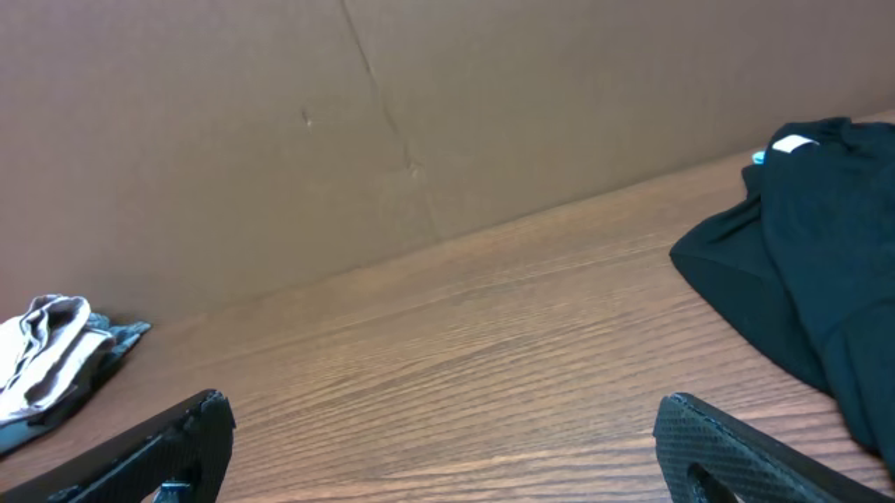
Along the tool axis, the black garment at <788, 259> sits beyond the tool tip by 23 centimetres.
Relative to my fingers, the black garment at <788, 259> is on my right.
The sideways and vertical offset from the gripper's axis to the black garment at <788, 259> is 25 centimetres to the right and 7 centimetres down.
